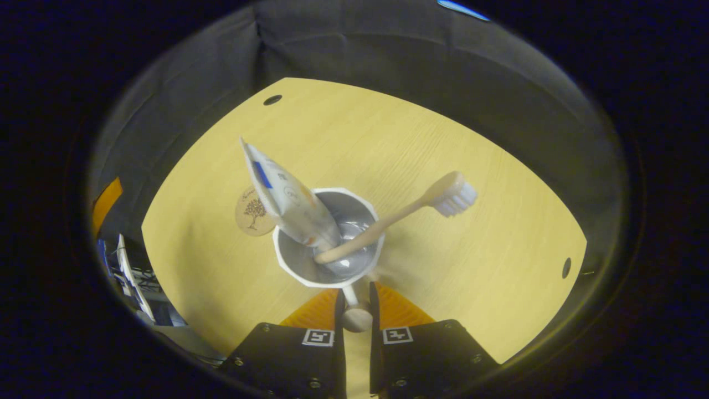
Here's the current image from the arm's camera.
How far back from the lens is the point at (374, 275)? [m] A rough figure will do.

about 0.22 m

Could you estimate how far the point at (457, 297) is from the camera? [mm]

about 181 mm

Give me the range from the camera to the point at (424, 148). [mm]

about 269 mm

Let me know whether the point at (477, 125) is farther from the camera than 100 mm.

yes

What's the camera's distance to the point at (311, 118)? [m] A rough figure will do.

about 0.35 m

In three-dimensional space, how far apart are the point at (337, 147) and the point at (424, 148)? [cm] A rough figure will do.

about 15 cm

